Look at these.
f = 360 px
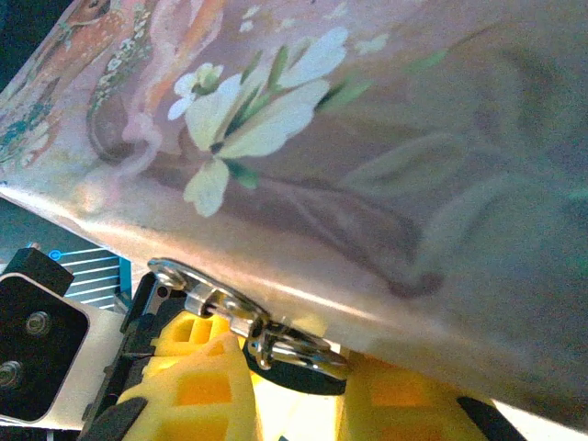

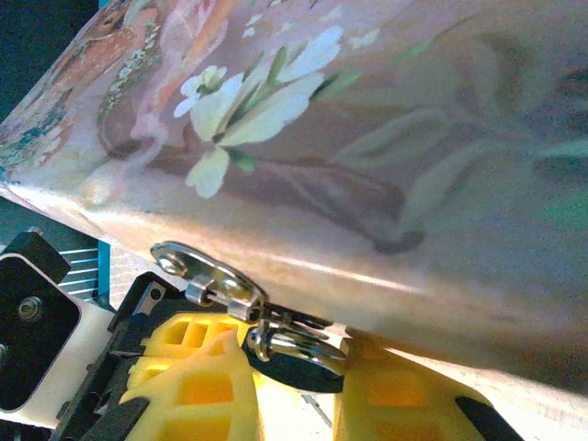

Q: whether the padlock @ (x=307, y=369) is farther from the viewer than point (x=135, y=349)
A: no
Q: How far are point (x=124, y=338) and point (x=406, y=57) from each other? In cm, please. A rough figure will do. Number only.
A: 15
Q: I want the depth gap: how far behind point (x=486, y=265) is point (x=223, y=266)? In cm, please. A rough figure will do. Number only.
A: 3
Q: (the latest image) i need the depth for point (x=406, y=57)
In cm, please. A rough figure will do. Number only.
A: 7
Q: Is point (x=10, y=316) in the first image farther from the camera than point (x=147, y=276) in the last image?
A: no
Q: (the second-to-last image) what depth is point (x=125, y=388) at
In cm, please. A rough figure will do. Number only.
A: 15
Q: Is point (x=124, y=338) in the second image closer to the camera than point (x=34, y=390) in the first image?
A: no
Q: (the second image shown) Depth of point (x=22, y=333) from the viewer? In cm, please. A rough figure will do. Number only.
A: 12
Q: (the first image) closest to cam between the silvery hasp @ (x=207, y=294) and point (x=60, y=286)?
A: silvery hasp @ (x=207, y=294)
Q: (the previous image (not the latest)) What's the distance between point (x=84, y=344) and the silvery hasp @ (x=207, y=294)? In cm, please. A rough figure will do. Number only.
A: 10
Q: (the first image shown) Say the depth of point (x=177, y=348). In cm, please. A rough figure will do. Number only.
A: 14
